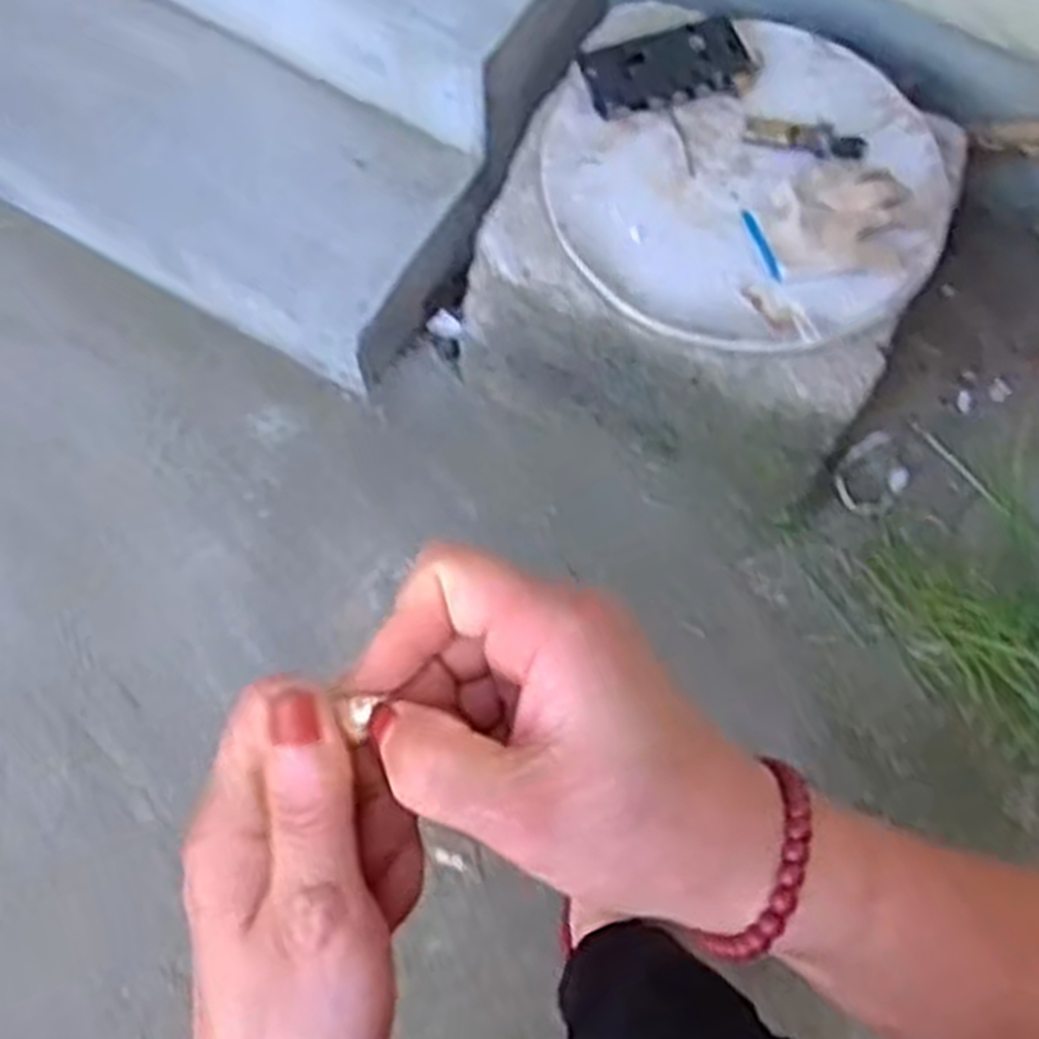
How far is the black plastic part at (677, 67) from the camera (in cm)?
132.0
